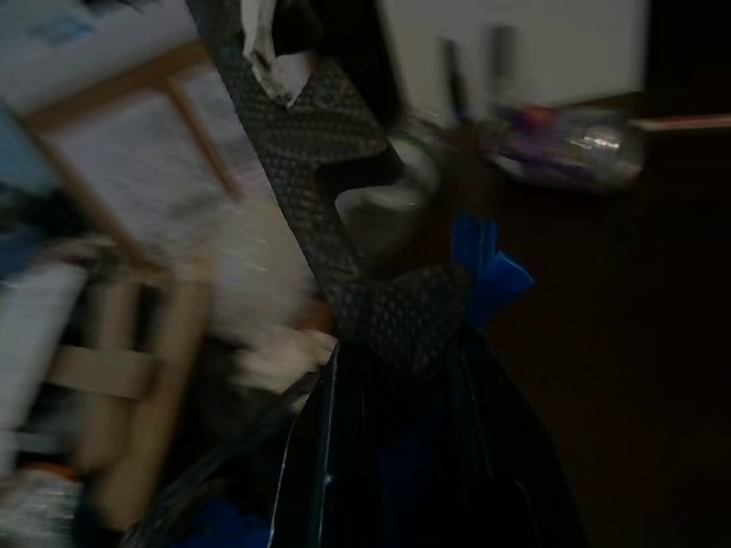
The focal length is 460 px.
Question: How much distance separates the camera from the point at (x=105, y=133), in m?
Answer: The camera is 0.349 metres from the point at (x=105, y=133).

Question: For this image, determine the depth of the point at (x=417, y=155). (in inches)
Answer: 16.3 inches, roughly.

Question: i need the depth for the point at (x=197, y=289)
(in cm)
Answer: I'd say 30.9 centimetres.

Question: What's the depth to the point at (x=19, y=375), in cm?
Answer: That's 33.0 centimetres.

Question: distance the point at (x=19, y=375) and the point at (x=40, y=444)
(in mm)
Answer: roughly 66 millimetres

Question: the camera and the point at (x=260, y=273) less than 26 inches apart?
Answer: Yep

